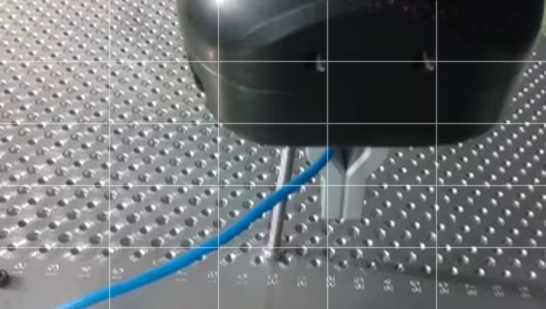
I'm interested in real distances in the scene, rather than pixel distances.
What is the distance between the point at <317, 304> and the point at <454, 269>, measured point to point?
10.7 cm
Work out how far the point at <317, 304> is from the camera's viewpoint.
31.6 cm
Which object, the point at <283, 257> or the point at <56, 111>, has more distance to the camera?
the point at <56, 111>
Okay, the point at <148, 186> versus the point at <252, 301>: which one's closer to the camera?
the point at <252, 301>
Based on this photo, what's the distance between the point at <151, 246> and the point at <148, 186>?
5.6 cm
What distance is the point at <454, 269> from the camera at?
34.6 cm
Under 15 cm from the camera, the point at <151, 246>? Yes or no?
no
